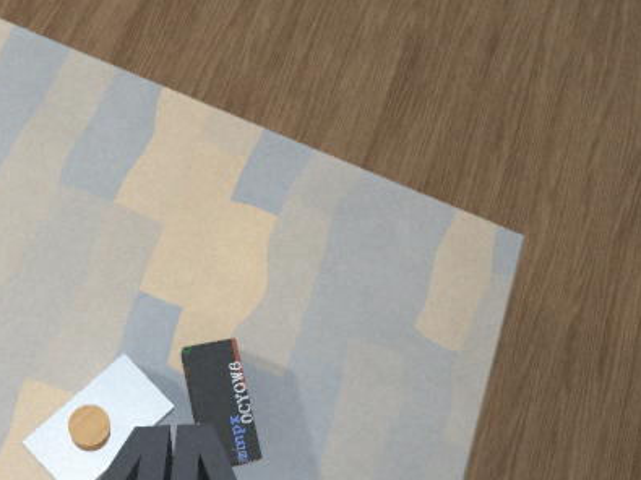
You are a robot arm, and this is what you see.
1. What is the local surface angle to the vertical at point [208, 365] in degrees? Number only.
90
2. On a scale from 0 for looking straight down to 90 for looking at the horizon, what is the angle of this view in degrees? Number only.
26
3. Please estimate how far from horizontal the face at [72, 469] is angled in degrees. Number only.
0
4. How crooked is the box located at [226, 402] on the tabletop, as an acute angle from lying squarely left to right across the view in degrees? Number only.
76
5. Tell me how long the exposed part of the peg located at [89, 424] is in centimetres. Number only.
3
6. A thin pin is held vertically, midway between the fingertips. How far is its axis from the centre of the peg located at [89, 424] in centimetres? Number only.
5
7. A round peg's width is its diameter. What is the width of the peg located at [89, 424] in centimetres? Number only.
2
